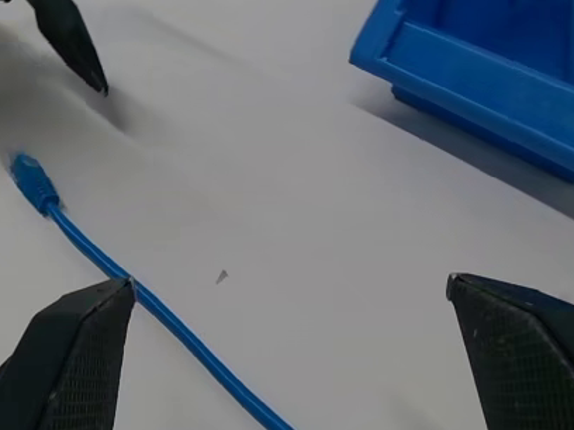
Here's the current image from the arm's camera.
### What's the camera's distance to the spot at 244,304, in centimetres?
20.3 centimetres.

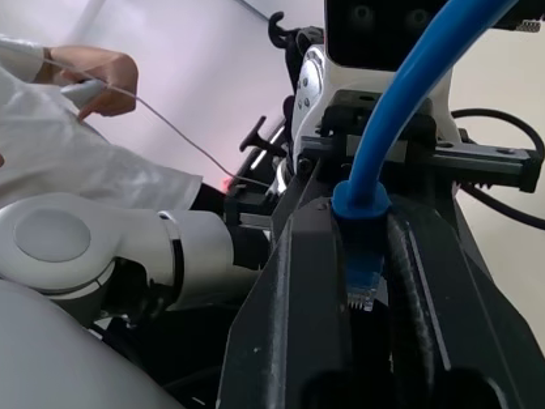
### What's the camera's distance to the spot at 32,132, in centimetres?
85.4 centimetres.

